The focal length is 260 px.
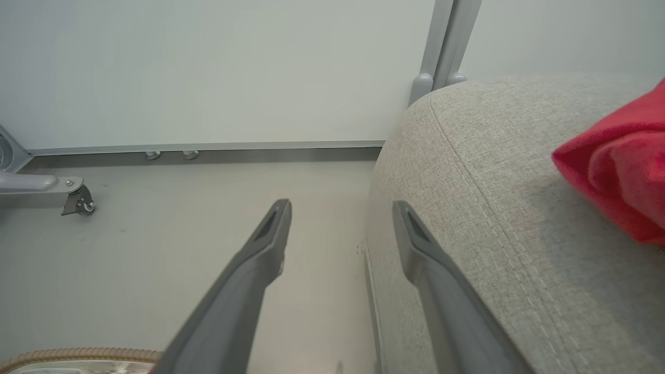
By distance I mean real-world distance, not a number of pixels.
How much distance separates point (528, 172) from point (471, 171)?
1.20 inches

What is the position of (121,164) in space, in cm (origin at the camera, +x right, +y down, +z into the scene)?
(-53.5, -5.2, 63.0)

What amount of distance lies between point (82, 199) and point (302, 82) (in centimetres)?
50.4

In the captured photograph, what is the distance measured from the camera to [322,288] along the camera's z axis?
420mm

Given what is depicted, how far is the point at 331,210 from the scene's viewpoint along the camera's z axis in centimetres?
52.9

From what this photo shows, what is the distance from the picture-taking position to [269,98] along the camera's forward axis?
19.59 inches

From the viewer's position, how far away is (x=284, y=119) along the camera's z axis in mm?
533

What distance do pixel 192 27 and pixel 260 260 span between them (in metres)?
0.472

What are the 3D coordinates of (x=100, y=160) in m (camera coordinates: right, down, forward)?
(-0.600, -0.065, 0.639)

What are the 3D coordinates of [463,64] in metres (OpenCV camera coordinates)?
(0.242, -0.224, 0.467)

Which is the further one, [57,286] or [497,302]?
[57,286]

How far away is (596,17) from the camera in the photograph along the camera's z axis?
40.2 cm

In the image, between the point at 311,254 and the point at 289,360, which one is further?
the point at 311,254

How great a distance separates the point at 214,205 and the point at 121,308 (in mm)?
228

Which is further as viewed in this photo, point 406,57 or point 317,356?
point 406,57

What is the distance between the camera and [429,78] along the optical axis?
0.474m

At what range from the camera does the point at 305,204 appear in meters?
0.539

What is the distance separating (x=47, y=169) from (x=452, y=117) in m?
0.923

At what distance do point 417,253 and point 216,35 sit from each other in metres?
0.480

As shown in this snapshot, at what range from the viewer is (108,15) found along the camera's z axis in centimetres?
38.1

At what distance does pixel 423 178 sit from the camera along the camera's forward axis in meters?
0.198

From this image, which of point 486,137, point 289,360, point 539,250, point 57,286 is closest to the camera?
point 539,250

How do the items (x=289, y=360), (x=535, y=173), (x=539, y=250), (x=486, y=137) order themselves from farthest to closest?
(x=289, y=360), (x=486, y=137), (x=535, y=173), (x=539, y=250)
